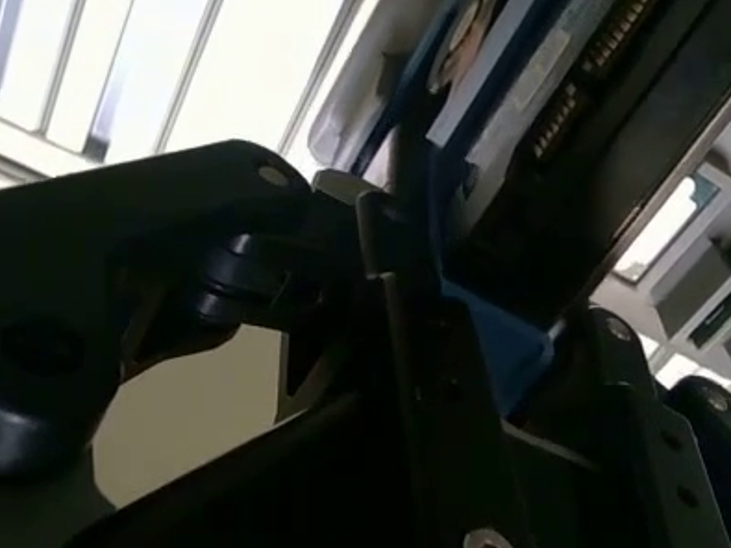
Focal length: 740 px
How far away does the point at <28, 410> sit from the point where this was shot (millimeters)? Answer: 66
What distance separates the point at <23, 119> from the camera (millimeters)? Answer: 276
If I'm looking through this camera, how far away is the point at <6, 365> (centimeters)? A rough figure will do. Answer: 7
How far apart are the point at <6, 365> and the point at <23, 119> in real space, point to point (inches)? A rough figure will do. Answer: 9
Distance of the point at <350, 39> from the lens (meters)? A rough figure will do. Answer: 0.24
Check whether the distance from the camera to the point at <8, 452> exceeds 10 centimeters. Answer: nope
